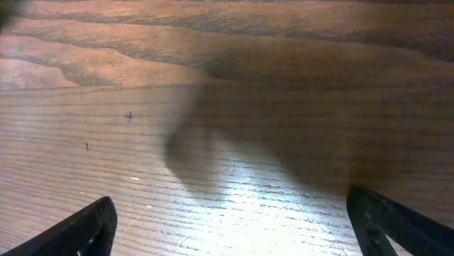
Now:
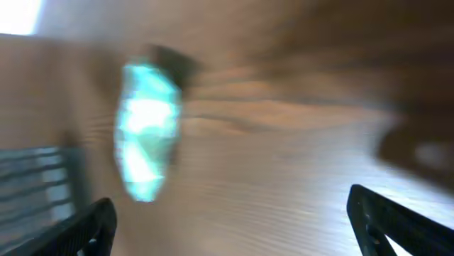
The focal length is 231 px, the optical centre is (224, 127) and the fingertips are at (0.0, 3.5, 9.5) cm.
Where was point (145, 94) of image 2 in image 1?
out of view
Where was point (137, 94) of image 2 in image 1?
out of view
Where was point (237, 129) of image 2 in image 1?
[68, 80]
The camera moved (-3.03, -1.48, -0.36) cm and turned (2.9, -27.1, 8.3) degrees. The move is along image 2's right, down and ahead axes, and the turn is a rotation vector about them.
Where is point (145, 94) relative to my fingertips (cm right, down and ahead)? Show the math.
In image 1: out of view, so can't triangulate
Estimated depth ≈ 18.7 cm
Right of the camera = (x − centre x) × depth ÷ focal length = (145 − 224) × 18.7 ÷ 231 = -6.4 cm
Down from the camera = (y − centre y) × depth ÷ focal length = (94 − 127) × 18.7 ÷ 231 = -2.7 cm
Offset = (right, down, depth) − fingertips = (-6.4, -2.7, 18.7) − (0.0, 3.5, 9.5) = (-6.4, -6.2, 9.2) cm
Between the fingers? no
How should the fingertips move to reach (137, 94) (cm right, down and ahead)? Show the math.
In image 1: out of view, so can't triangulate
Estimated depth ≈ 19.1 cm
Right of the camera = (x − centre x) × depth ÷ focal length = (137 − 224) × 19.1 ÷ 231 = -7.2 cm
Down from the camera = (y − centre y) × depth ÷ focal length = (94 − 127) × 19.1 ÷ 231 = -2.7 cm
Offset = (right, down, depth) − fingertips = (-7.2, -2.7, 19.1) − (0.0, 3.5, 9.5) = (-7.2, -6.2, 9.6) cm
Between the fingers? no
